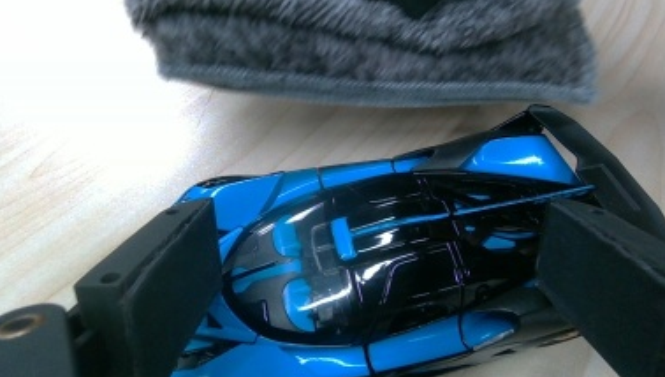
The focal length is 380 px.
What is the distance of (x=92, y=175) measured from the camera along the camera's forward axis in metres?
0.146

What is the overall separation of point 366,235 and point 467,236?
2.6 cm

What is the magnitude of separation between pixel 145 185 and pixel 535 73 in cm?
14.7

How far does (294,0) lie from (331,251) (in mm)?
73

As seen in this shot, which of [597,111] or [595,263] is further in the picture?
[597,111]

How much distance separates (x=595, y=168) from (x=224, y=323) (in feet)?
0.375

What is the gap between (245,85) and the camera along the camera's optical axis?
123 mm

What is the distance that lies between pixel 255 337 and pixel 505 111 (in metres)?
0.145

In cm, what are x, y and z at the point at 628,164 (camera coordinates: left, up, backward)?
(-12.5, 1.0, -15.6)

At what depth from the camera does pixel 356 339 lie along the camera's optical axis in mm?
89

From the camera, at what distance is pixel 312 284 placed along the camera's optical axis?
9.4cm

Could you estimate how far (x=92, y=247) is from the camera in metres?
0.128

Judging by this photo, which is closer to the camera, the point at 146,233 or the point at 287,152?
the point at 146,233

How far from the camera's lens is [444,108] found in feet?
0.567

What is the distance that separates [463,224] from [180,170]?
0.350ft

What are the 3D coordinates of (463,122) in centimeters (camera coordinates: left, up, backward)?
(-5.8, 2.9, -16.8)

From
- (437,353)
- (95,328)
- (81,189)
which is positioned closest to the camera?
(95,328)

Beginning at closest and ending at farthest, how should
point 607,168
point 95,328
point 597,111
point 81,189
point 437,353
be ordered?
point 95,328
point 437,353
point 607,168
point 81,189
point 597,111

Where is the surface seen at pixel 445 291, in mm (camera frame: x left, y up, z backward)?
(-27, -25, -90)

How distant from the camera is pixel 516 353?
0.364 ft

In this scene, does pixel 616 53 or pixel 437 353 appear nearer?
pixel 437 353

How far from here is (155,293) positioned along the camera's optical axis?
0.211 ft

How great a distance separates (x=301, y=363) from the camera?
0.086 metres
